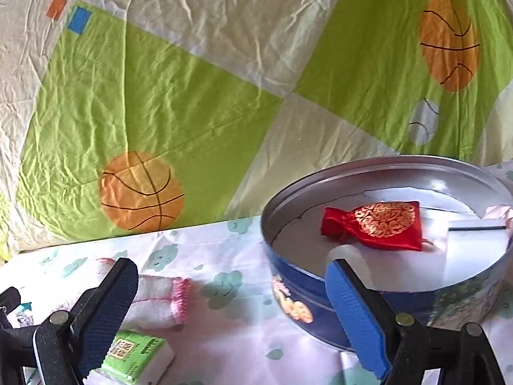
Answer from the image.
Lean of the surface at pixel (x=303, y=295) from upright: 1 deg
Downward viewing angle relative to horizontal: 20 deg
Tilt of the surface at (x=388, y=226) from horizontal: 34 deg
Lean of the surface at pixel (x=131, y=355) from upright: 89 deg
